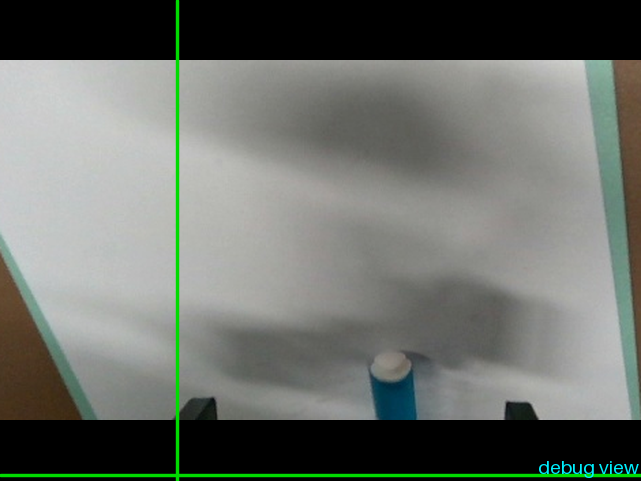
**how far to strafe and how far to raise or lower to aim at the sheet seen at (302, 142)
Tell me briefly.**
It needs 0.9 inches left and 3.4 inches up.

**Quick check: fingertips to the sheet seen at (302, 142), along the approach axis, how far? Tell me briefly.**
Around 1.0 inches forward.

